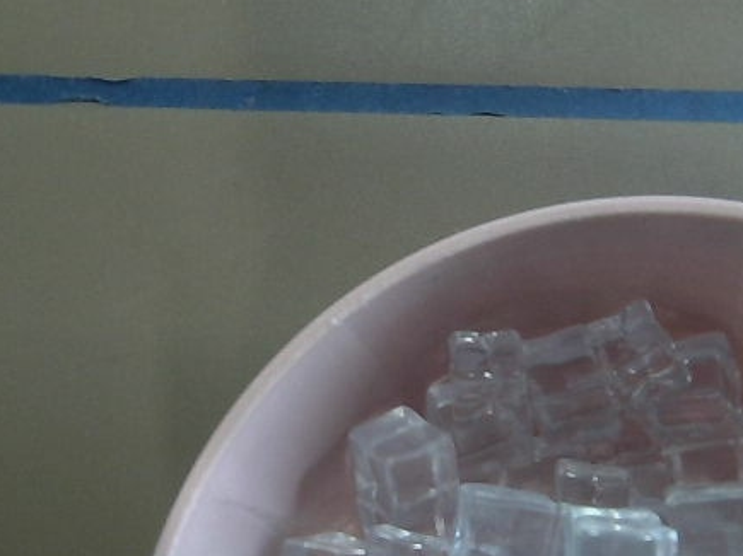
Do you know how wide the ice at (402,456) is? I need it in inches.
1.1 inches
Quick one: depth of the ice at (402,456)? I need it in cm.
20.4 centimeters
